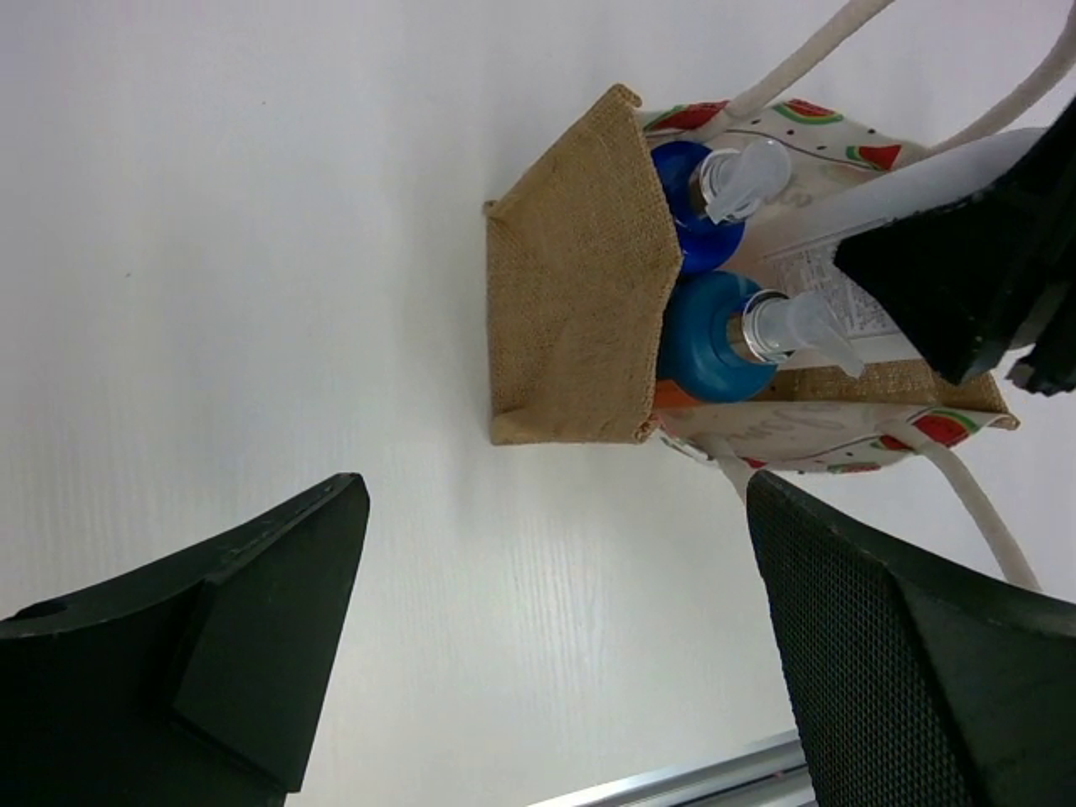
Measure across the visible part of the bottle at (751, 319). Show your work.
Physical size ≈ 4.6 cm
Edge pixels: (747, 280), (759, 390)
Size in the image = √((759 - 747)² + (390 - 280)²) = 111 px
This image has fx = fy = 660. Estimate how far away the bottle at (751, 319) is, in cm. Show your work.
Distance = focal length × physical size / size in the image = 660 × 4.6 / 111 = 27.4 cm
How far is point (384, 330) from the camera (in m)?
0.352
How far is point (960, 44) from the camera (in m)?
0.532
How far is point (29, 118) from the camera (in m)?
0.298
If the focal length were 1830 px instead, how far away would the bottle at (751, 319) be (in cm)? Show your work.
Distance = focal length × physical size / size in the image = 1830 × 4.6 / 111 = 75.8 cm
